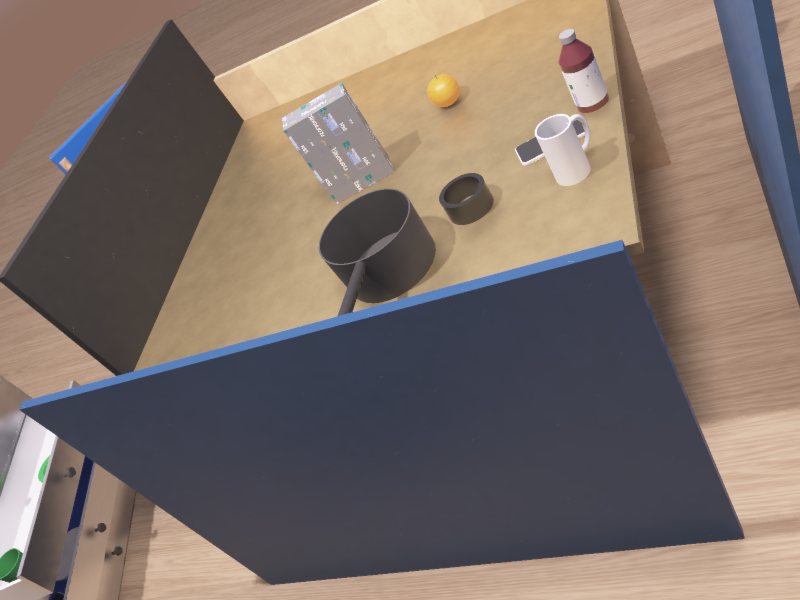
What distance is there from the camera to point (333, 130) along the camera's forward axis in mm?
1638

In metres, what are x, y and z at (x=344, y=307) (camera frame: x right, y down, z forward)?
(-0.092, 0.012, 1.251)

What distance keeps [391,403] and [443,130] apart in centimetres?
73.9

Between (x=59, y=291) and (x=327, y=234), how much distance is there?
58.8 cm

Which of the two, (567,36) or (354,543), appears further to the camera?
(354,543)

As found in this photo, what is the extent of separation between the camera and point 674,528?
4.909 feet

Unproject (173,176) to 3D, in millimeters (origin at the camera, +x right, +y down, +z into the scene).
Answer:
(-600, -327, 1995)

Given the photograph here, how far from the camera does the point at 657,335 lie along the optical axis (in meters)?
1.080

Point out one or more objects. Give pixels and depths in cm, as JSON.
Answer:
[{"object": "box", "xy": [338, 144], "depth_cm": 166.1}]

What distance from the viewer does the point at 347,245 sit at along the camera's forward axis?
5.043ft

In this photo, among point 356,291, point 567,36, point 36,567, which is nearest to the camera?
point 356,291

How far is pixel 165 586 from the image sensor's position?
7.088 ft

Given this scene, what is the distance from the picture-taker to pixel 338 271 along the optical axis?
1410 millimetres

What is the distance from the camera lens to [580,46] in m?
1.438

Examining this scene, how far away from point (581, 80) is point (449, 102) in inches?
15.43

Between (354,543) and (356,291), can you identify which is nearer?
(356,291)

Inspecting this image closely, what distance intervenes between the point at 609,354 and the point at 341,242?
62.0 cm

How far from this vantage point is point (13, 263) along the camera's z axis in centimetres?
149.8
